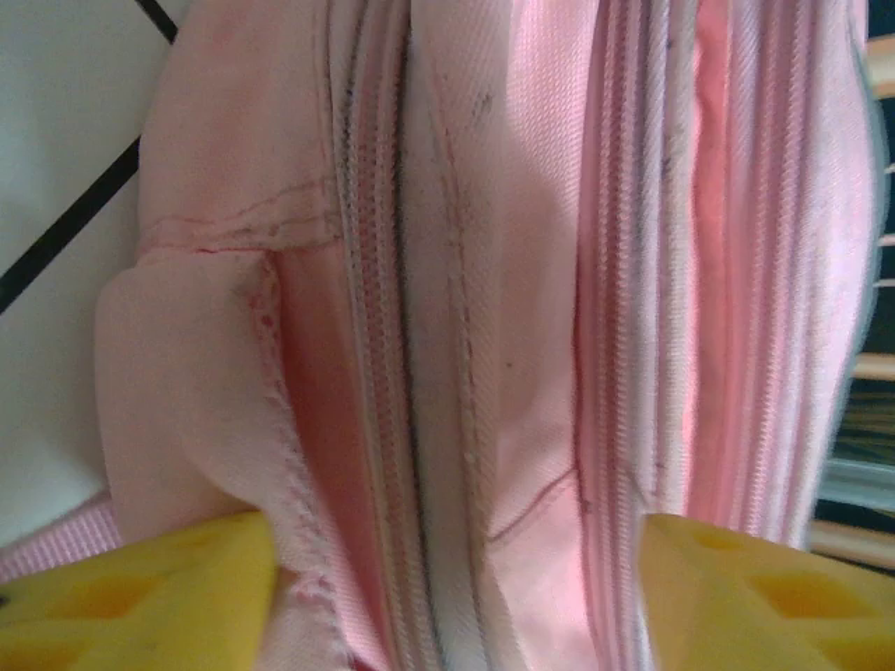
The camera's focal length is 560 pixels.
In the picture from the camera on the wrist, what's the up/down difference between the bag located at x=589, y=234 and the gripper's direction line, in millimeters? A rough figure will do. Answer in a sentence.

It's 45 mm up.

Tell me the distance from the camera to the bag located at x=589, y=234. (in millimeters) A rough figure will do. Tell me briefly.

Estimated at 99 mm.

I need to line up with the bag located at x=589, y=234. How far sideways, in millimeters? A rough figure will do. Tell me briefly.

Looks like 24 mm right.

